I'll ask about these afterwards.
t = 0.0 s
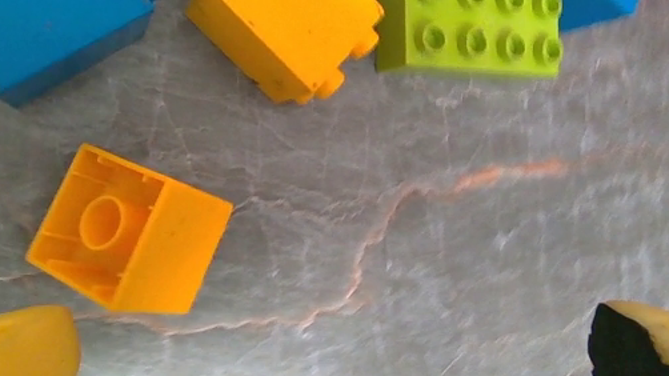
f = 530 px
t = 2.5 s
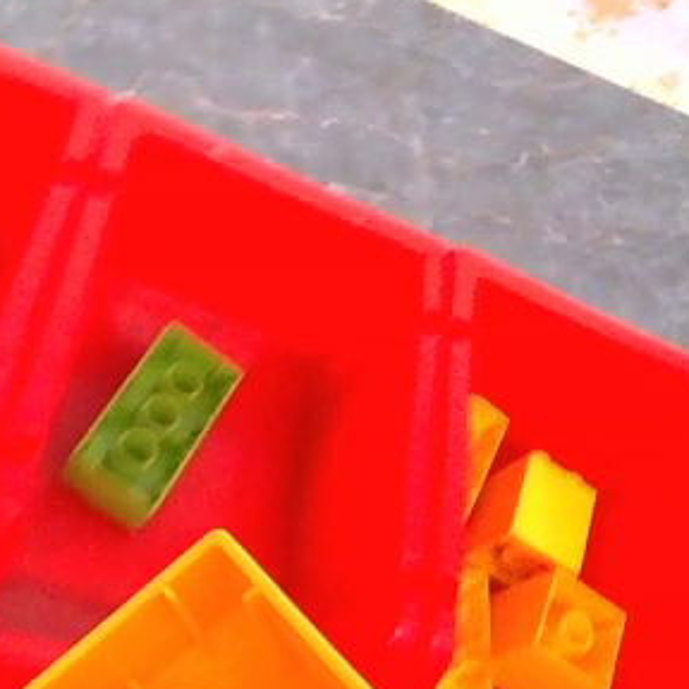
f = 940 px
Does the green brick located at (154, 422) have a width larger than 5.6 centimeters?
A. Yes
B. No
B
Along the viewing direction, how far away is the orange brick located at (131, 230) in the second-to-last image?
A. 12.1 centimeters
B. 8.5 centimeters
A
